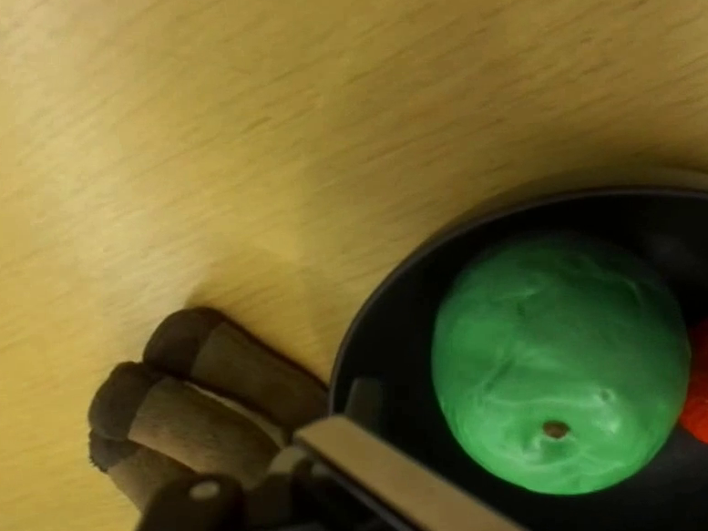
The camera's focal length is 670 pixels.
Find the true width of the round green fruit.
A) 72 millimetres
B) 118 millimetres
A
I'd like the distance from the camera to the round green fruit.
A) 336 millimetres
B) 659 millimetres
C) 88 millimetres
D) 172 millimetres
D
